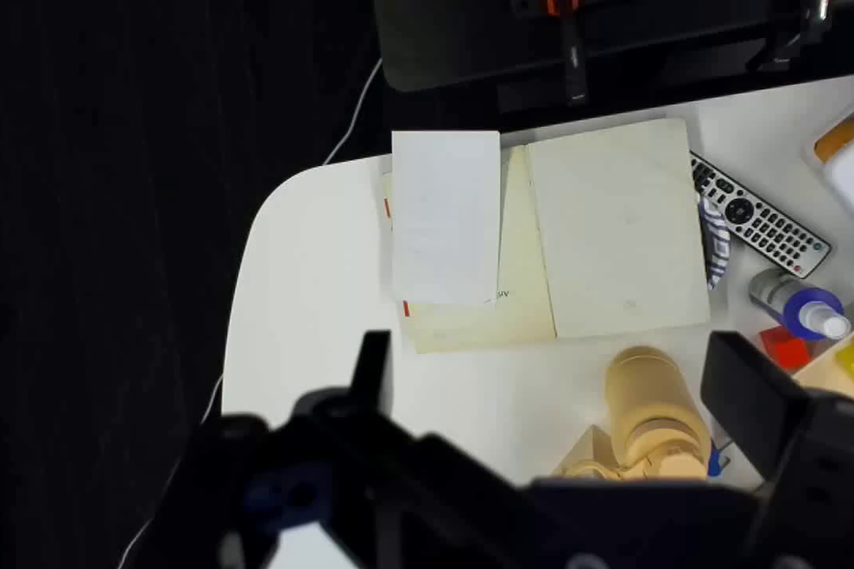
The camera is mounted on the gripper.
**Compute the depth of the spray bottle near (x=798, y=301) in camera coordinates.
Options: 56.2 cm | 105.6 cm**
56.2 cm

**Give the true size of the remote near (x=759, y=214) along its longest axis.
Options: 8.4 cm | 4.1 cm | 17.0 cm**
17.0 cm

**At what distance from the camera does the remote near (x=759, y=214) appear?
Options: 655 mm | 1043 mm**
655 mm

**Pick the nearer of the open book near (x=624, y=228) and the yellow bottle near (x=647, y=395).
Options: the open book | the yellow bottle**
the yellow bottle

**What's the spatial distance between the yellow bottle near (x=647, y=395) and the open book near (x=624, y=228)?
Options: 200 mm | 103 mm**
200 mm

